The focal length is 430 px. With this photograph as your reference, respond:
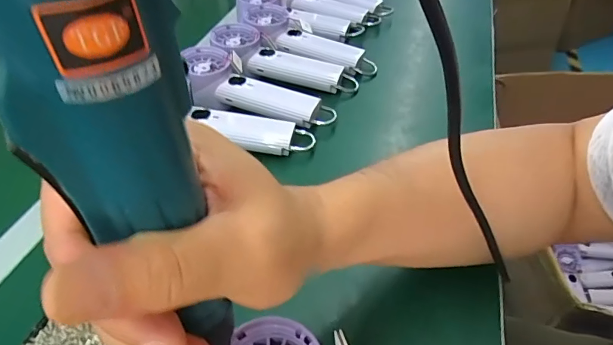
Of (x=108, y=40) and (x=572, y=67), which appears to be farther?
(x=572, y=67)

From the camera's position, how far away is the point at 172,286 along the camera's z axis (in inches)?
4.92

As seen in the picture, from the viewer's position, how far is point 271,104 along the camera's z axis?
0.49 metres

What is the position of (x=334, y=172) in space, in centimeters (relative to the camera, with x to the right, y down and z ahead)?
(3.0, 0.0, 46.8)

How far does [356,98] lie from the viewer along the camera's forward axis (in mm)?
537

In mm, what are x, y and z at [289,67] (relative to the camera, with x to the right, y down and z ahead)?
(-21, -132, 544)

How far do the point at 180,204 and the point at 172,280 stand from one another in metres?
0.02

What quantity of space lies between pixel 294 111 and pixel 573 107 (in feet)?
3.32

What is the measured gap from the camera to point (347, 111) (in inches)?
20.38

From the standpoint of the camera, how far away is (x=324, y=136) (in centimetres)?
48.5

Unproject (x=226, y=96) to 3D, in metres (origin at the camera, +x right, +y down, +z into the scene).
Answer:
(-0.093, -0.088, 0.501)

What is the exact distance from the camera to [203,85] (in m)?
0.49

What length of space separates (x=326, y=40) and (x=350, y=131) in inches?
6.85

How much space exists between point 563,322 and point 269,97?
58.0 centimetres

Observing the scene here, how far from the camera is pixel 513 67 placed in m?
2.03

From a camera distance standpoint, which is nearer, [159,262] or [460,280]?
[159,262]

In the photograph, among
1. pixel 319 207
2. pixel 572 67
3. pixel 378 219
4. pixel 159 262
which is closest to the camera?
pixel 159 262

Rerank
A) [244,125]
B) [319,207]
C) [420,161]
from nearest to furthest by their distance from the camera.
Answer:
[319,207] < [420,161] < [244,125]

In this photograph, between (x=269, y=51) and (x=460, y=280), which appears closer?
(x=460, y=280)

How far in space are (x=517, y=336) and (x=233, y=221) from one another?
1.467ft

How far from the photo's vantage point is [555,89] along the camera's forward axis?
114.0 centimetres

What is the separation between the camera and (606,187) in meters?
0.28

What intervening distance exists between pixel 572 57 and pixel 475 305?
2.40 metres
